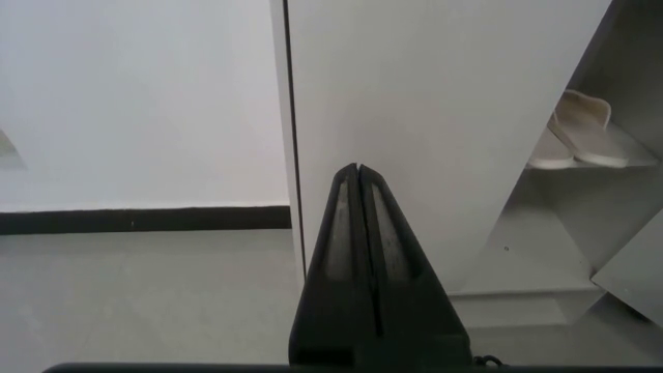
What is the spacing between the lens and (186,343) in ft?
1.793

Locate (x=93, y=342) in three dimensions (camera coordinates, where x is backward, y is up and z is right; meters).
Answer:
(-0.548, -0.247, -0.384)

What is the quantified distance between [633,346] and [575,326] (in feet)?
0.286

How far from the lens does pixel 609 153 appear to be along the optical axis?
0.383 m

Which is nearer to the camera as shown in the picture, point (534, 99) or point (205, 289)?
point (534, 99)

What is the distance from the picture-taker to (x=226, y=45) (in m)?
0.459

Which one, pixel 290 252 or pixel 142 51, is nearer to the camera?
pixel 142 51

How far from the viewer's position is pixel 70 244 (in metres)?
0.670

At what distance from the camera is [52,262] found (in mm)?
644

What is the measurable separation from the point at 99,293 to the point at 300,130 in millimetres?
564

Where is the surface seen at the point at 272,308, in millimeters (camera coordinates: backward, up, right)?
(-587, -204, -99)

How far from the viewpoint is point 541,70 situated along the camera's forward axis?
0.833ft

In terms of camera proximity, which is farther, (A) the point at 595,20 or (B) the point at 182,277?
(B) the point at 182,277

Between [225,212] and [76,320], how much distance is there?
0.988 ft

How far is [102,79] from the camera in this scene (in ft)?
1.595

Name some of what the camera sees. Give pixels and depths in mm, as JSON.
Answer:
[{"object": "grey tiled floor", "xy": [145, 295], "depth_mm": 600}]

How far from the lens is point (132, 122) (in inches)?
21.06

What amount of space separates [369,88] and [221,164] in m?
0.410
